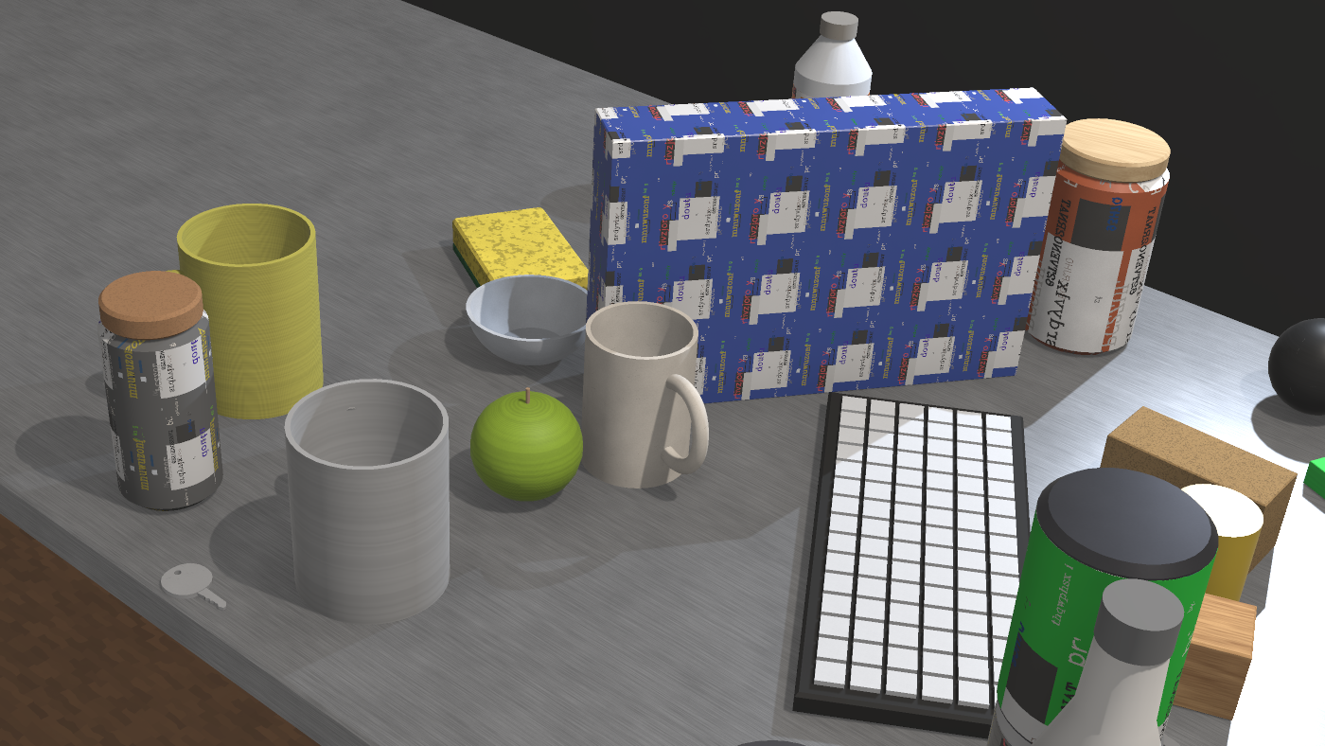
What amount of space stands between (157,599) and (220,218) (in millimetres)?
273

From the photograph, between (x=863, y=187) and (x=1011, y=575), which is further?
(x=863, y=187)

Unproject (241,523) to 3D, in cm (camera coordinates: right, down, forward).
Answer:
(-24.9, 8.9, 102.4)

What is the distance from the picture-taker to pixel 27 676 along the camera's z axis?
2067 millimetres

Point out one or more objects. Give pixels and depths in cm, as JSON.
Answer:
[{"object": "box", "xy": [829, 233], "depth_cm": 111.5}, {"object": "key", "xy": [190, 583], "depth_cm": 97.1}]

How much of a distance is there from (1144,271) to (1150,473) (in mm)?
223

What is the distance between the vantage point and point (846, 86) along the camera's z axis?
1389 mm

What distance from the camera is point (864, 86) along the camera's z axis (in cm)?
140.0

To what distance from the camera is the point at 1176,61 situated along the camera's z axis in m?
1.422

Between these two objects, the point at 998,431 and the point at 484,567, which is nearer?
the point at 484,567

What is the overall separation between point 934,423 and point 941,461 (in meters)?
0.043

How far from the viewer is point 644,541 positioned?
1.034 metres

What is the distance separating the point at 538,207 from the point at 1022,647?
69.5cm

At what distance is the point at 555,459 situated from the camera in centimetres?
102.7

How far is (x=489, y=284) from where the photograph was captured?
47.77 inches

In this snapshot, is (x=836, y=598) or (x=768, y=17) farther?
(x=768, y=17)

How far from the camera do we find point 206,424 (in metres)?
1.012

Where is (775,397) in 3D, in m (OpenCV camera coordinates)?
(0.077, 0.016, 1.176)
